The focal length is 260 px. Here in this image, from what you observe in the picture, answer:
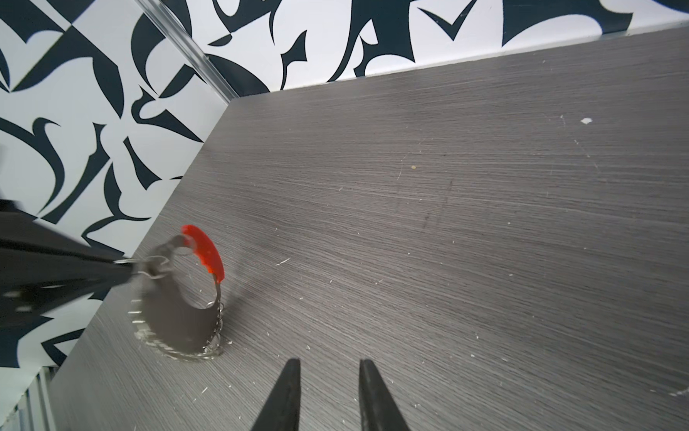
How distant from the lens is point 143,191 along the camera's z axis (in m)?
0.614

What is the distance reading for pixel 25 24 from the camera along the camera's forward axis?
0.435 metres

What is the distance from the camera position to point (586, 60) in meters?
0.300

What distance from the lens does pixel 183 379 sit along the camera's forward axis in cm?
32.8

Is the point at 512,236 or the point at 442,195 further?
the point at 442,195

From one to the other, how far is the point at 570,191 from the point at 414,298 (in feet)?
0.539

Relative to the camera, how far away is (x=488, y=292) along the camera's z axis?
0.231 m

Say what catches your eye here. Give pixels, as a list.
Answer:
- keyring (168, 313)

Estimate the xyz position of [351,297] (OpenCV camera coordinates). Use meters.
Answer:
(0.006, 0.085, 0.282)

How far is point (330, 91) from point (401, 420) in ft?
1.669

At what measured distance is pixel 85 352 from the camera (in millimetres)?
459

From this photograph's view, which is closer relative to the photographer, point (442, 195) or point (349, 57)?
point (442, 195)

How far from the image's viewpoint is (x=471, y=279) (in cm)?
24.2

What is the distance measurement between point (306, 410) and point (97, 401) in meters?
0.395

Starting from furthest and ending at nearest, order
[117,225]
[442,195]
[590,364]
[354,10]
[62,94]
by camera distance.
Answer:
[117,225] > [62,94] > [354,10] > [442,195] > [590,364]

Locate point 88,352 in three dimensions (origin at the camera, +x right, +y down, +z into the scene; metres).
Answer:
(-0.487, 0.244, 0.454)

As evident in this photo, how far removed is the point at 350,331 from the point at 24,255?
0.257 m

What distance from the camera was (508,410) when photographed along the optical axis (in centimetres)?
19.0
